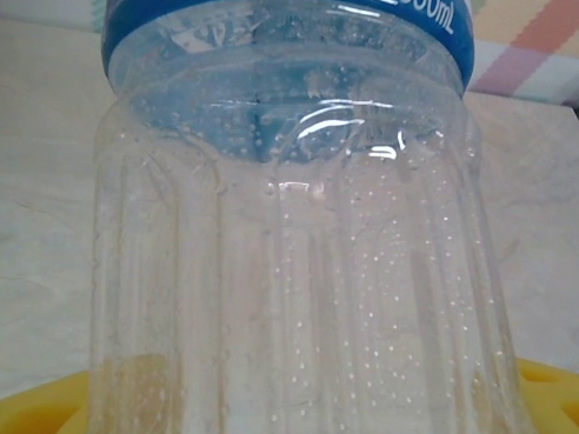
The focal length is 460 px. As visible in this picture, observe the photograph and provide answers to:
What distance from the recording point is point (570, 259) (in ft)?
1.905

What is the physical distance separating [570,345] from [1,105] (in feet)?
2.105

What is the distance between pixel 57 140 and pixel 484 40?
0.532m

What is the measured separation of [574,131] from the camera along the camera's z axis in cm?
71.8

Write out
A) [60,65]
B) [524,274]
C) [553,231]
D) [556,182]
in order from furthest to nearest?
1. [556,182]
2. [553,231]
3. [524,274]
4. [60,65]

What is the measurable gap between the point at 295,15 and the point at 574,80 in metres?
0.817

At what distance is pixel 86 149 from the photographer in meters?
0.435

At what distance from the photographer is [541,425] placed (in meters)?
0.063

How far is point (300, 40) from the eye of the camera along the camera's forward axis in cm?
7.4

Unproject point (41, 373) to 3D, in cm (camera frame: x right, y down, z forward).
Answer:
(-17.9, 11.3, 34.5)

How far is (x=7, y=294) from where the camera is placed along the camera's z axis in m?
0.361

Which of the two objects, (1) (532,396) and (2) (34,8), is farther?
(2) (34,8)

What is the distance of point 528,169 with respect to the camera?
2.080 ft

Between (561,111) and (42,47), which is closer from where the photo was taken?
(42,47)

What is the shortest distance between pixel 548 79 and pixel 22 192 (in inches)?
28.79

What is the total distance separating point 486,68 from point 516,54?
0.043 meters

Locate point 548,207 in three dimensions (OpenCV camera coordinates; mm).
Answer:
(357, -13, 613)

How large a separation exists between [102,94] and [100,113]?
2.4 centimetres

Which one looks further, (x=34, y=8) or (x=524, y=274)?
(x=524, y=274)

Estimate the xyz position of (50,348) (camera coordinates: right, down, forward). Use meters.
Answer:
(-0.177, 0.098, 0.354)

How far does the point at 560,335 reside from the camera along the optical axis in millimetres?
518

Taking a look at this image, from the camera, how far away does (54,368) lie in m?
0.349

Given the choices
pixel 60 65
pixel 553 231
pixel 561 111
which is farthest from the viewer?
pixel 561 111
